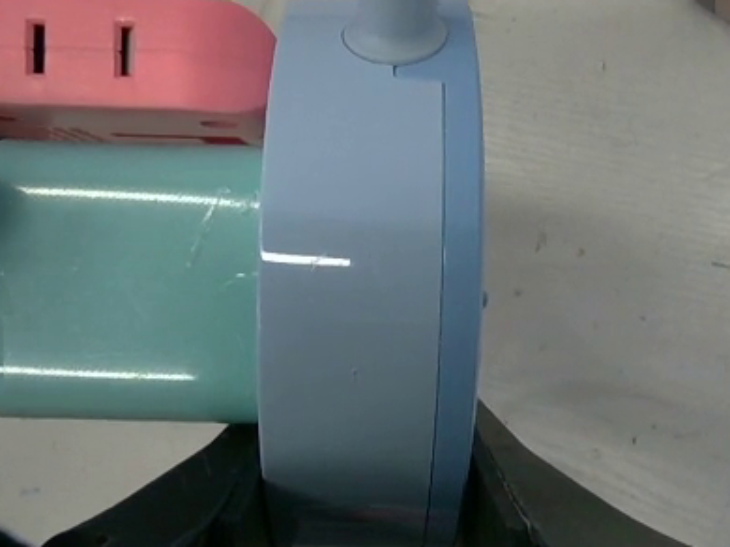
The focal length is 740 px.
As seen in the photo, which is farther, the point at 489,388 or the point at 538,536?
the point at 489,388

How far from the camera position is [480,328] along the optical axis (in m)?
0.089

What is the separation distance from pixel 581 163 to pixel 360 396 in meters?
0.199

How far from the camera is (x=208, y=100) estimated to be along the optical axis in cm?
10.5

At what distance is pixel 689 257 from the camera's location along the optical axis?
0.246 metres

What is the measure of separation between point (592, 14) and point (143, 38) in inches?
8.12

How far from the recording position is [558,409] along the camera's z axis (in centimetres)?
26.3

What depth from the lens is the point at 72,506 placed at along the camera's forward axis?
1.215ft

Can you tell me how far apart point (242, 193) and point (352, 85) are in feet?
0.069

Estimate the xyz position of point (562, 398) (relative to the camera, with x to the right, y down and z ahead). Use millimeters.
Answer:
(71, 45, 262)

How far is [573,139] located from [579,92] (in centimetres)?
1.7

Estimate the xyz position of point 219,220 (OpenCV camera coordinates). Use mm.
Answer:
(-20, -7, 101)

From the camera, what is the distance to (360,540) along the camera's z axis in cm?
10.3

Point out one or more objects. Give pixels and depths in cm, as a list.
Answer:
- round blue socket (364, 231): 8.9 cm

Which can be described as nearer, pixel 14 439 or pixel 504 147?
pixel 504 147

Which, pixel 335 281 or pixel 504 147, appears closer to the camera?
pixel 335 281

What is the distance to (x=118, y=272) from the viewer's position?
0.102 meters

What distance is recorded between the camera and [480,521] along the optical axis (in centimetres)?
9.6
